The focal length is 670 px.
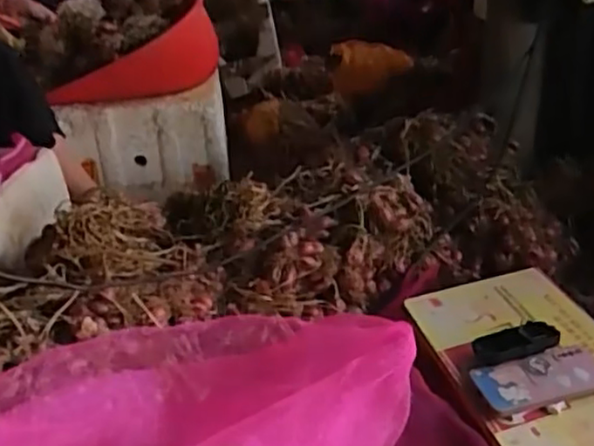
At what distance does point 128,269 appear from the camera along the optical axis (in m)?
1.03

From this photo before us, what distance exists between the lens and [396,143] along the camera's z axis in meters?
1.32

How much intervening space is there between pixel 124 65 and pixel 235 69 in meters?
0.63

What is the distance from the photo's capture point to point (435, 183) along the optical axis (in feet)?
4.16

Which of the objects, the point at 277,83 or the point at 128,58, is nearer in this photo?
the point at 128,58

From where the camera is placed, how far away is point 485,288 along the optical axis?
100.3 cm

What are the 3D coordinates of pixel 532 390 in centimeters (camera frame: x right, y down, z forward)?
(28.5, 20.3, 78.0)

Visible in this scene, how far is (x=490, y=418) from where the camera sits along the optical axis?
76.9 cm

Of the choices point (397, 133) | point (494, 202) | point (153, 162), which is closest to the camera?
point (494, 202)

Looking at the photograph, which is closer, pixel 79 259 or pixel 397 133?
pixel 79 259

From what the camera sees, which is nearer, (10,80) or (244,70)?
(10,80)

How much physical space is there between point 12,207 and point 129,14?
0.56 meters

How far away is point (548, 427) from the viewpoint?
2.476ft

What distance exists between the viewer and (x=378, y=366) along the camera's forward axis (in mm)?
397

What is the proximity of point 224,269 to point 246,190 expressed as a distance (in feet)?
0.42

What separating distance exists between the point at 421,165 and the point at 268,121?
728mm

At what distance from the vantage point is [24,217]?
4.044 feet

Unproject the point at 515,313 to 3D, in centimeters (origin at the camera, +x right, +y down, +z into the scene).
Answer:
(31.2, 13.0, 92.5)

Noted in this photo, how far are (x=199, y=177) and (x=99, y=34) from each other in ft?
1.22

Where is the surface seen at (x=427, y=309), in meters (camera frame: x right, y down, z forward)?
(0.192, 0.127, 0.964)

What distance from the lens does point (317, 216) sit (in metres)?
1.09

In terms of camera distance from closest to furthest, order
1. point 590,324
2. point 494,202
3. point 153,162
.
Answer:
point 590,324, point 494,202, point 153,162

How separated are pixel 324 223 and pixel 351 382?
701 millimetres
